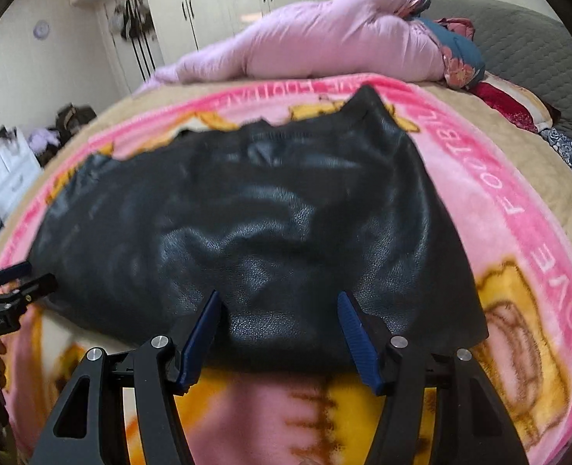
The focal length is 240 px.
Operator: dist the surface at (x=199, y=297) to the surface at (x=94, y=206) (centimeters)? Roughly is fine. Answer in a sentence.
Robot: Measured point to point, the surface at (x=199, y=297) and the surface at (x=94, y=206) are 19 cm apart.
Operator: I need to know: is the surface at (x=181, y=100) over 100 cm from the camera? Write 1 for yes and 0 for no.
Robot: 0
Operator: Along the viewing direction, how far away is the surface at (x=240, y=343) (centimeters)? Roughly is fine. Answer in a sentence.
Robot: Looking through the camera, the surface at (x=240, y=343) is about 11 cm away.
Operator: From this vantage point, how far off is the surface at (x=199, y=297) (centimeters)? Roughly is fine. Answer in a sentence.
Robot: From where the picture was taken, the surface at (x=199, y=297) is about 12 cm away.
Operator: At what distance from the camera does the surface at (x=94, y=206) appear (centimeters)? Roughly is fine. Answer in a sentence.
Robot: From the lens, the surface at (x=94, y=206) is about 20 cm away.
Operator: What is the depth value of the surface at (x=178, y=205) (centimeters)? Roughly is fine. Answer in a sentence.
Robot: Along the camera's viewing axis, the surface at (x=178, y=205) is 17 cm out.
